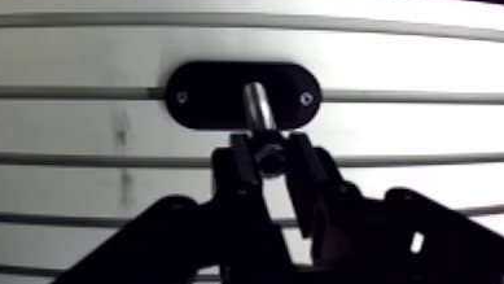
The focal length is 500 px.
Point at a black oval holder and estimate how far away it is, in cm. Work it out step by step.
Position in the image: (204, 95)
Edges: (165, 95), (321, 95)
Size in the image = 321 - 165 = 156 px
True size ~ 10.4 cm
Depth = focal length * true size / size in the image = 500 * 10.4 / 156 = 33.3 cm
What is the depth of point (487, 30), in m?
0.326
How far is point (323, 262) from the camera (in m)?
0.130
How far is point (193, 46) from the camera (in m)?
0.325
